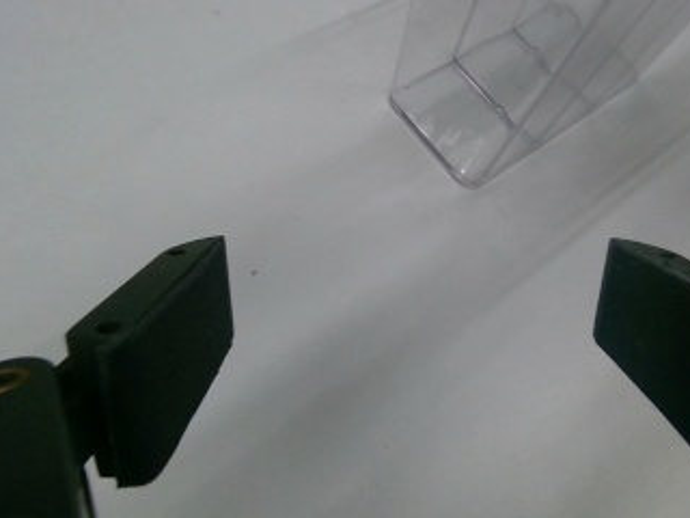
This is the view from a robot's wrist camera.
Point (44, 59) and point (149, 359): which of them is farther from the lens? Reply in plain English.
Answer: Point (44, 59), I'd say.
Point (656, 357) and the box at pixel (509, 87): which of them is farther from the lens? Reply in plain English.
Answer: The box at pixel (509, 87), I'd say.
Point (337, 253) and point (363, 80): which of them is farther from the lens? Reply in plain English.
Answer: Point (363, 80), I'd say.
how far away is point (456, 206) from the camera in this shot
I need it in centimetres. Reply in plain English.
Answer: Roughly 19.5 cm from the viewpoint.
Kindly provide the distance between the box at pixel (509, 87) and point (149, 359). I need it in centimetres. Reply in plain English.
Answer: Approximately 20.8 cm.
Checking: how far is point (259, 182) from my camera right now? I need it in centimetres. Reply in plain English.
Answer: I'd estimate 19.1 cm.
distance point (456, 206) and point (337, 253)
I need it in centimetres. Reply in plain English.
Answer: Somewhere around 5.5 cm.
